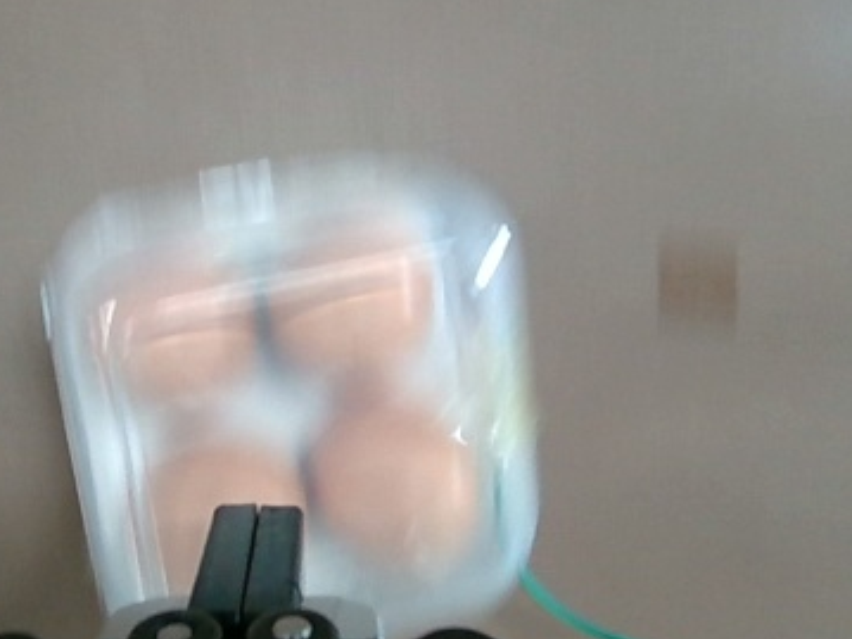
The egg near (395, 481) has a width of 4.3 cm.
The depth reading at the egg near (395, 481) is 22.6 cm.
